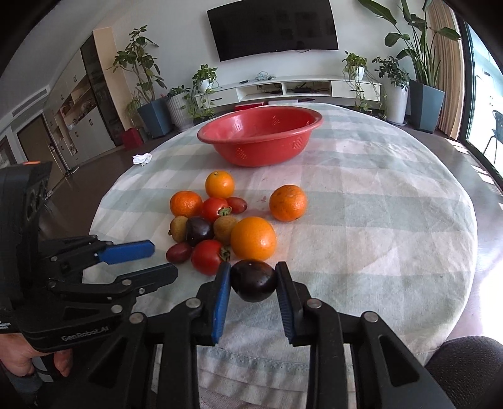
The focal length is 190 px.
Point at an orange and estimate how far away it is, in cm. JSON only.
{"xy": [252, 238], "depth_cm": 15.1}
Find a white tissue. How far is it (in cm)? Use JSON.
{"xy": [145, 158], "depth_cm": 38.8}
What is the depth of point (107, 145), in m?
2.669
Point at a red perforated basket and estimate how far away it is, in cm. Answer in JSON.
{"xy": [234, 132], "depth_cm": 34.4}
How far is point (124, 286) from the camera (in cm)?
10.5
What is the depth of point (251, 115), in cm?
34.5
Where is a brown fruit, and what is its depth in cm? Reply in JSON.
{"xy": [224, 225], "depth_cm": 17.8}
